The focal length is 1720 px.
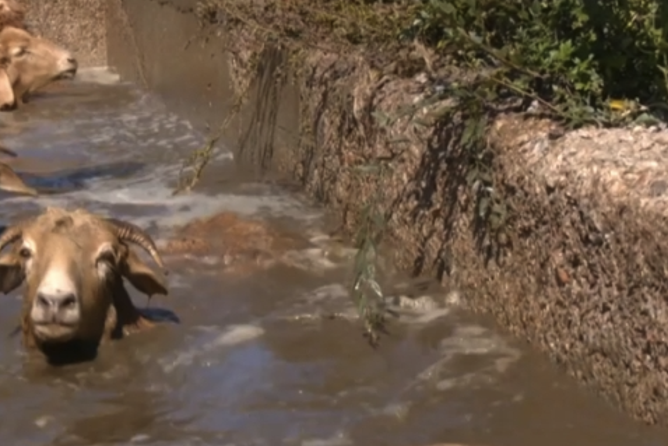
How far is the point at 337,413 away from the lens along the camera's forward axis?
500 cm

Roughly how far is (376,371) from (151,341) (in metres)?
0.97

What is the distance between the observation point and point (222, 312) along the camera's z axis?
616 cm

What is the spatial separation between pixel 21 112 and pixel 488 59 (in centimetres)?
608

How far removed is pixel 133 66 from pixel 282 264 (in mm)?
5517

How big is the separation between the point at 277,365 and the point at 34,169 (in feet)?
13.4

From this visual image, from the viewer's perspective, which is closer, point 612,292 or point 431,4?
point 612,292

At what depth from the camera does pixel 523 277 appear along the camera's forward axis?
5.16 m

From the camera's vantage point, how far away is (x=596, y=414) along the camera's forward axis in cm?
465

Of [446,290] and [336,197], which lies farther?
[336,197]

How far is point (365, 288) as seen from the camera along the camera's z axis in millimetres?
5788

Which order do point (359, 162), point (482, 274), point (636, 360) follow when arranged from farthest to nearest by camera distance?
1. point (359, 162)
2. point (482, 274)
3. point (636, 360)

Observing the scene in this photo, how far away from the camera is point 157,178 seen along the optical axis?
8.65 m

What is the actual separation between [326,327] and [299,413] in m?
0.82

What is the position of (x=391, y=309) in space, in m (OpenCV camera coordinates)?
(0.19, 0.29, 5.80)

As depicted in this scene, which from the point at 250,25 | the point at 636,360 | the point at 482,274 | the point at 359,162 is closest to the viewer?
the point at 636,360

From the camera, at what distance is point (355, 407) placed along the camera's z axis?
5.03m

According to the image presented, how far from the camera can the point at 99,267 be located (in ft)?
19.4

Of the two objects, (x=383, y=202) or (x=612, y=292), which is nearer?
(x=612, y=292)

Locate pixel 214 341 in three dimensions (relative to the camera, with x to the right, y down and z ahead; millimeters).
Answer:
(-407, 406, 5851)

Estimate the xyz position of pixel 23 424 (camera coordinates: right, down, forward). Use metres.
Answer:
(-0.93, 0.60, 5.08)

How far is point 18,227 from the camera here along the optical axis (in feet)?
20.1

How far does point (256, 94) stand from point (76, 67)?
386cm
